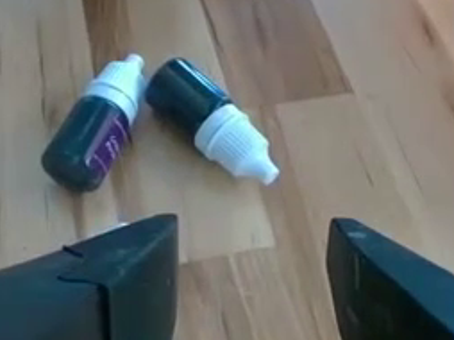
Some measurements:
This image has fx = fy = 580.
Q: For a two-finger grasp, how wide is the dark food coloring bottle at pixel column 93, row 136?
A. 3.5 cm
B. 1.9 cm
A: B
